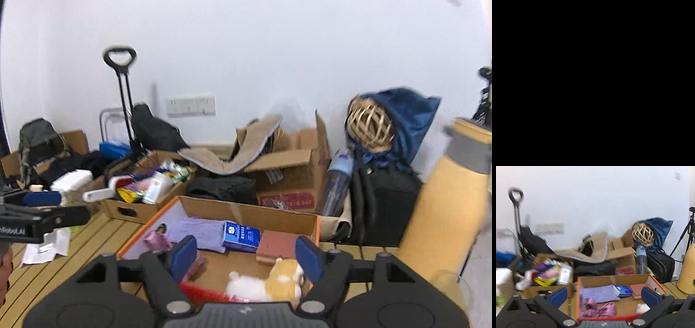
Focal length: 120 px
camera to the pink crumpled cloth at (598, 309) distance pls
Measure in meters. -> 0.350 metres.
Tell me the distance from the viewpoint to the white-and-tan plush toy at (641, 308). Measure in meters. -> 0.327 metres.
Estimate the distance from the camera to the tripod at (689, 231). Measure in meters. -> 0.855 metres.
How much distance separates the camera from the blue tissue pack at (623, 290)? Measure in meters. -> 0.434 metres.
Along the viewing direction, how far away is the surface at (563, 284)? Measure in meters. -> 0.428 metres.
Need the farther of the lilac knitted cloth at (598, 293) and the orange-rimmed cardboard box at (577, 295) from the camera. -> The lilac knitted cloth.
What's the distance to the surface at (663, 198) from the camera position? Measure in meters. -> 0.987 metres.
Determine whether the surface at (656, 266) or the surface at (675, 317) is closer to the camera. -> The surface at (675, 317).
